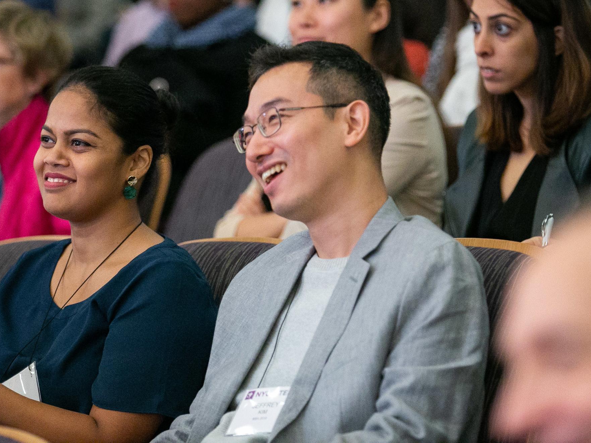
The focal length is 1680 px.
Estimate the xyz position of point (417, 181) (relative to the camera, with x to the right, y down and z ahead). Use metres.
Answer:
(0.37, -0.12, 5.11)

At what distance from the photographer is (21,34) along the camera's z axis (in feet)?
21.9

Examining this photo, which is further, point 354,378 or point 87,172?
point 87,172

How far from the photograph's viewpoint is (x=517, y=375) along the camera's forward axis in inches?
62.7

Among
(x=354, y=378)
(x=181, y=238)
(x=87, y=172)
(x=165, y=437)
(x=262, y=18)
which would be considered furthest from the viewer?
(x=262, y=18)

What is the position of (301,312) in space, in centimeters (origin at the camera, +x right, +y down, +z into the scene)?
(1, 18, 326)

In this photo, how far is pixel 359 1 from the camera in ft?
17.9

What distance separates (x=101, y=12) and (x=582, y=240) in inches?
390

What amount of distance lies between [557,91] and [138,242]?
4.40 feet

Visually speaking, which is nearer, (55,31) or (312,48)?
(312,48)

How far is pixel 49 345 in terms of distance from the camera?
3.79 m

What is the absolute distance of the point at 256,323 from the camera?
3.32 meters

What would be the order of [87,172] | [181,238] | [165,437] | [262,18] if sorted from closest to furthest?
[165,437]
[87,172]
[181,238]
[262,18]

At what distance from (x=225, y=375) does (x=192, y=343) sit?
0.30 meters

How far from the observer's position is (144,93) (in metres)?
4.04

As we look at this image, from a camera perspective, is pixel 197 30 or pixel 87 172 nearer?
pixel 87 172

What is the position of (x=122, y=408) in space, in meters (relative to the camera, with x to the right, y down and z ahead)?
(-0.34, 0.37, 3.34)

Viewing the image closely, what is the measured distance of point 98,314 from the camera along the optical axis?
143 inches

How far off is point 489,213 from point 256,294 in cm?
149

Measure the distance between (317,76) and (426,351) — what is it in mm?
876

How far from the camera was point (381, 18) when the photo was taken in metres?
5.51

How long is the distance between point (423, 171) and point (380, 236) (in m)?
2.03

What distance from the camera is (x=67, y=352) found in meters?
3.59
